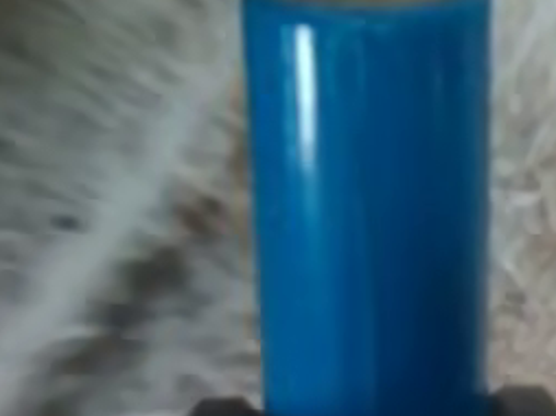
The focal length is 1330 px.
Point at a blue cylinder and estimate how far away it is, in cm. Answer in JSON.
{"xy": [366, 49], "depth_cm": 7.5}
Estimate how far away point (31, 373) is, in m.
0.163
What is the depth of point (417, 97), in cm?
7.6
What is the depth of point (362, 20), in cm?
7.5
